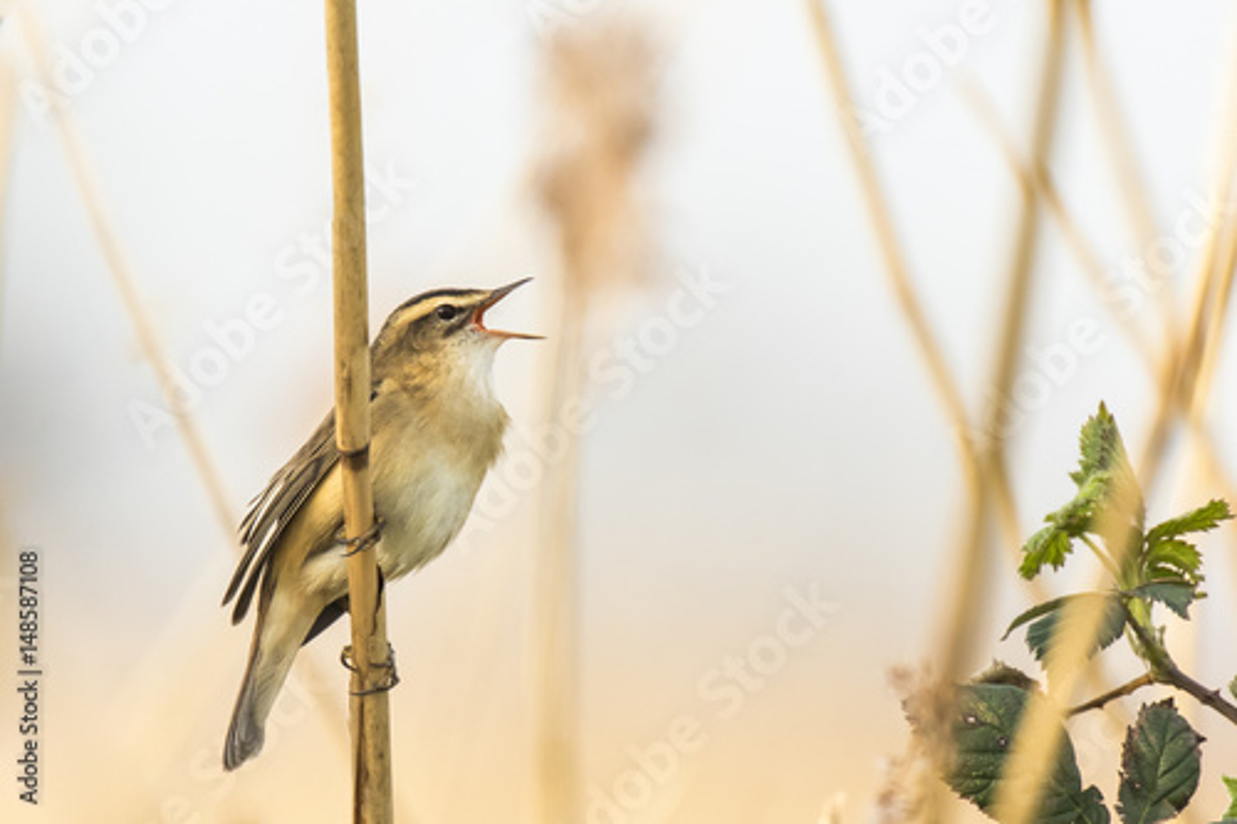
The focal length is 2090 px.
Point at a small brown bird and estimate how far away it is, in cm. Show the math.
Location: (406, 488)
Endpoints: (223, 765), (520, 280)
Size in the image = √((520 - 223)² + (765 - 280)²) = 569 px
Actual size ≈ 12.2 cm
Depth = focal length × actual size / size in the image = 2090 × 12.2 / 569 = 44.8 cm
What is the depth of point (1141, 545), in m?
0.25
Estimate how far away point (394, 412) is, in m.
0.46
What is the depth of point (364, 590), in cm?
33.6
